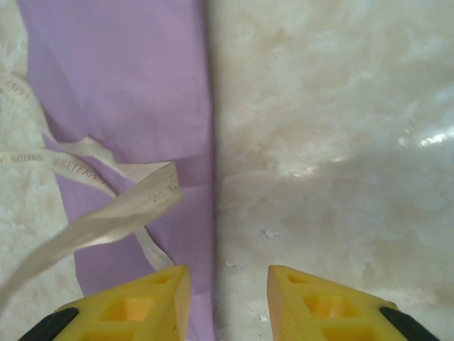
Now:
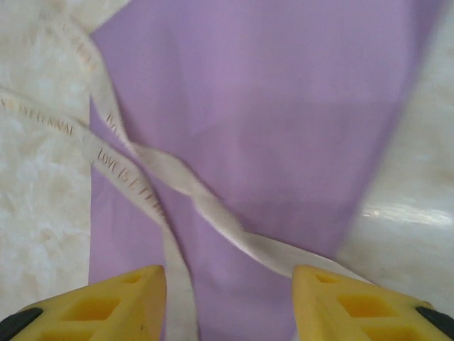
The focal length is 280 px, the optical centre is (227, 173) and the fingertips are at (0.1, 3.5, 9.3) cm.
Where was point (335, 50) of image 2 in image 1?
out of view
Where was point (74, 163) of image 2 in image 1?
[51, 178]
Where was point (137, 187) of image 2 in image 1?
[81, 170]
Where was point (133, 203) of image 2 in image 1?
[87, 185]
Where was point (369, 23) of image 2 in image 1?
out of view
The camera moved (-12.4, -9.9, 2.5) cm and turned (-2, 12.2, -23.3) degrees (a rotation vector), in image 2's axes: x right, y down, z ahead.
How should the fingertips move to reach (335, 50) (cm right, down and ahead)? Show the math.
Match in image 1: out of view, so can't triangulate
Depth ≈ 17.9 cm
Right of the camera = (x - centre x) * depth / focal length = (335 - 227) * 17.9 / 280 = 6.9 cm
Down from the camera = (y - centre y) * depth / focal length = (50 - 173) * 17.9 / 280 = -7.9 cm
From the fingertips = (right, down, depth) - fingertips = (6.9, -7.9, 17.9) - (0.1, 3.5, 9.3) = (6.8, -11.4, 8.6) cm
Between the fingers? no
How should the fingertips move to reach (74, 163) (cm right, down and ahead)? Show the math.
Match in image 1: (51, 178)
Lens distortion: small
Without the rotation = (51, 178) rotated by (2, -12.2, 23.3) degrees = (-28, 72)
Shift in x = -28 - 74 = -102 px
Pixels from centre = -28 - 227 = -255 px
Depth = (focal length * move right - pixels from centre * move ahead) / shift = (280 * (-12.4) - (-255) * 2.5) / (-102) = (-3472 - (-637.5)) / (-102) = -2834.5 / (-102) = 27.8 cm
Right of the camera = (x - centre x) * depth / focal length = (74 - 227) * 27.8 / 280 = -15.2 cm
Down from the camera = (y - centre y) * depth / focal length = (163 - 173) * 27.8 / 280 = -1.0 cm
From the fingertips = (right, down, depth) - fingertips = (-15.2, -1.0, 27.8) - (0.1, 3.5, 9.3) = (-15.3, -4.5, 18.5) cm
Between the fingers? no
